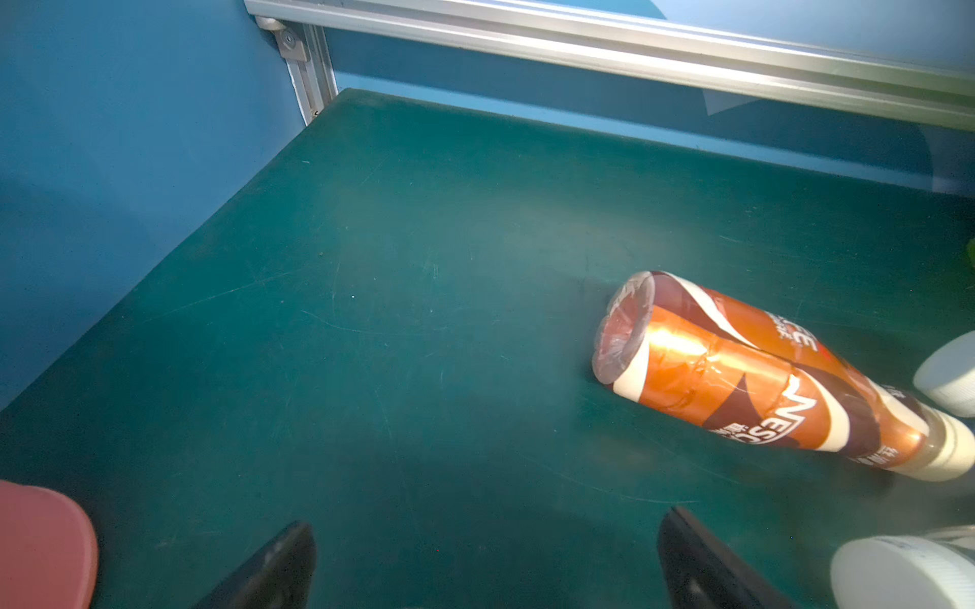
Identify whether the orange-labelled bottle at 695,353 is left or right of the gripper in the image.
[A] left
[B] right
Answer:
B
which way in the cam pic up or down so the jaws face the orange-labelled bottle at 695,353
[A] down
[B] up
Answer:
B
The orange-labelled bottle at 695,353: how far in front of the fingers, along the direction the hand points?
[A] 3 cm
[B] 9 cm
[C] 4 cm
[D] 6 cm
Answer:
D
